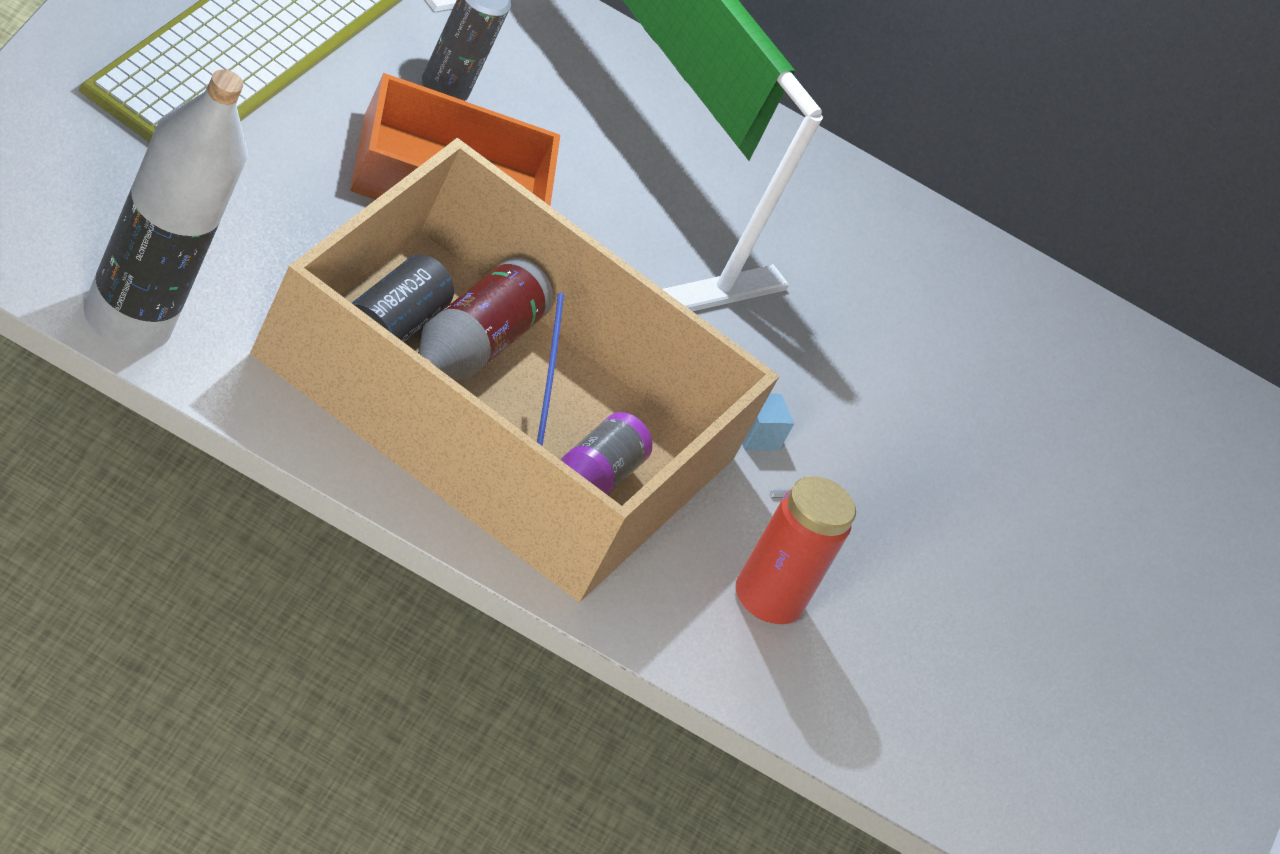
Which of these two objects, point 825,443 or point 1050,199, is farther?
point 1050,199

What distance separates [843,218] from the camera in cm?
504.8

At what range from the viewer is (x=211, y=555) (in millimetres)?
5567

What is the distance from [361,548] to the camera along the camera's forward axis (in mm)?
5667

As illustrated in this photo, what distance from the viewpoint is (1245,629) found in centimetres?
482.4

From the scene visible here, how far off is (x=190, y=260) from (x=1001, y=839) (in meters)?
0.931

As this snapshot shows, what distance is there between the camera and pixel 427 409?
176.37 inches

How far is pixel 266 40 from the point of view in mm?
4875

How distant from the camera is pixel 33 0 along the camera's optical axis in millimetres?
6141

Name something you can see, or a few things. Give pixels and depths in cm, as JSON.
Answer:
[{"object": "bottle", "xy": [169, 219], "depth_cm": 439.4}, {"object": "can", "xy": [464, 46], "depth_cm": 487.8}]

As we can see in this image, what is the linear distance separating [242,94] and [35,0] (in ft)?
4.634

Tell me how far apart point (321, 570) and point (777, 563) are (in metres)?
1.210

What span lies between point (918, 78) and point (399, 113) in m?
0.579

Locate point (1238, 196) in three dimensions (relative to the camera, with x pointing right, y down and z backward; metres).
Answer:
(0.627, -0.241, -5.008)

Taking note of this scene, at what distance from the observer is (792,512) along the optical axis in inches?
176.69

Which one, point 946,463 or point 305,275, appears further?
point 946,463

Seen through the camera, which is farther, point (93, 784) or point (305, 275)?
point (93, 784)

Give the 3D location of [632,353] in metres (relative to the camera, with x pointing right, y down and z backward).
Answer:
(-0.007, -0.072, -4.707)
